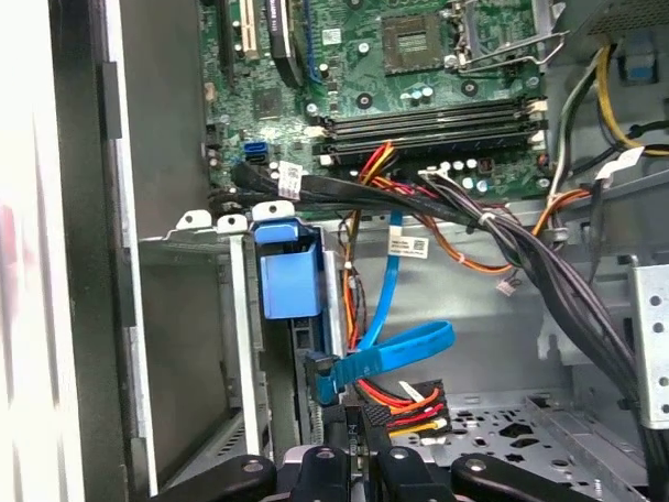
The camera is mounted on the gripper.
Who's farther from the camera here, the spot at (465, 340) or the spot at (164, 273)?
spot at (465, 340)
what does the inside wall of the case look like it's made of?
Bare grey sheet metal
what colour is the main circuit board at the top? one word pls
Green
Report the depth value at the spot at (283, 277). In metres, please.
0.178
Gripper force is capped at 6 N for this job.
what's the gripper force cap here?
The gripper force is capped at 6 N.
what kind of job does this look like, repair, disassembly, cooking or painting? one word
Disassembly
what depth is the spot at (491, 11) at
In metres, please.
0.311
